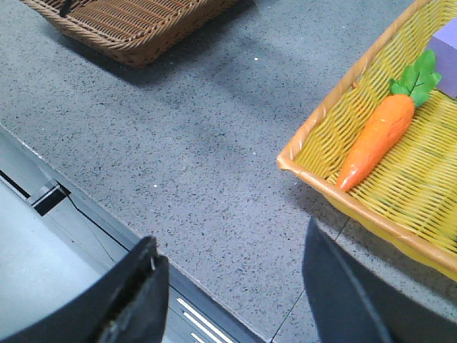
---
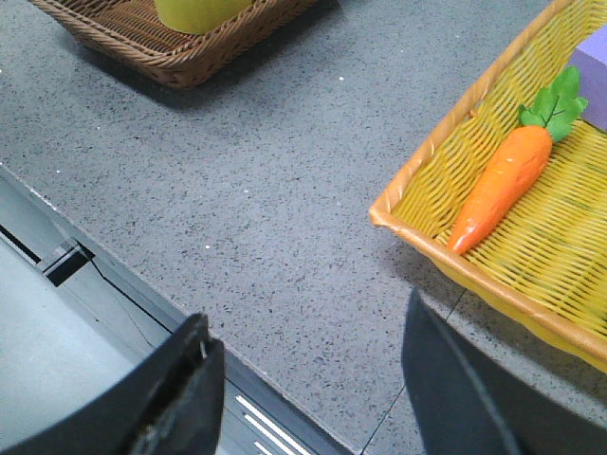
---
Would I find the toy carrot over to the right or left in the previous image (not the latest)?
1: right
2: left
1: right

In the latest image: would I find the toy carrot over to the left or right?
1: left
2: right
2: right

